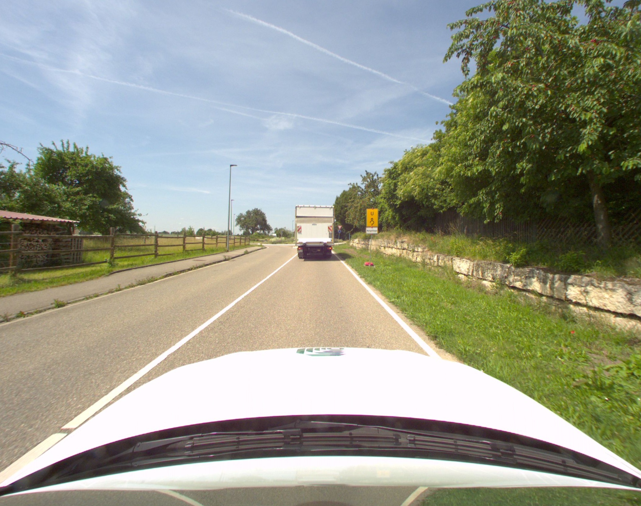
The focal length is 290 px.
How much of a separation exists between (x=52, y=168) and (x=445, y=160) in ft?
87.8

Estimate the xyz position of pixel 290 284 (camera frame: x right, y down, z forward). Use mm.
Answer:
(-1004, 1021, 9888)

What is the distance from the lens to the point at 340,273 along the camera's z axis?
12.7m

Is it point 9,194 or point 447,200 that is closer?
point 447,200

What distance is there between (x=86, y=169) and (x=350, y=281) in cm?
2228

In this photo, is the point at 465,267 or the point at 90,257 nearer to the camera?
the point at 465,267

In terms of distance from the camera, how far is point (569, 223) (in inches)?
337

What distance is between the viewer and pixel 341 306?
6641mm

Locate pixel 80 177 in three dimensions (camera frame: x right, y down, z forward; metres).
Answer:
(-17.57, -5.52, 20.99)

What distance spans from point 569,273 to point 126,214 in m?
28.0

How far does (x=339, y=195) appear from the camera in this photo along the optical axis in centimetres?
5392

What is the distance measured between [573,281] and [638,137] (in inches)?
103

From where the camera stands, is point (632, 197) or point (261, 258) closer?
point (632, 197)

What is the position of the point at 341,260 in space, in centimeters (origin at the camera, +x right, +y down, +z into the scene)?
(140, 48, 1964)

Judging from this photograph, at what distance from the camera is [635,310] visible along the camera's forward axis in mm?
4621

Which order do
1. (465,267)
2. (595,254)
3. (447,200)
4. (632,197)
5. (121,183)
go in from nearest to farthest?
1. (595,254)
2. (632,197)
3. (465,267)
4. (447,200)
5. (121,183)

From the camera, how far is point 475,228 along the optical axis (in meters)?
13.7

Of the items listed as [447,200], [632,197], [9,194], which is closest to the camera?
[632,197]

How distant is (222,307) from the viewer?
6.71 m

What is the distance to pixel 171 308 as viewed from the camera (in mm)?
6556

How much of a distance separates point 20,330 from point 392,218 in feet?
76.3

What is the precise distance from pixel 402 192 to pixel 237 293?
38.2ft

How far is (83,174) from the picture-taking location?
21.1 metres
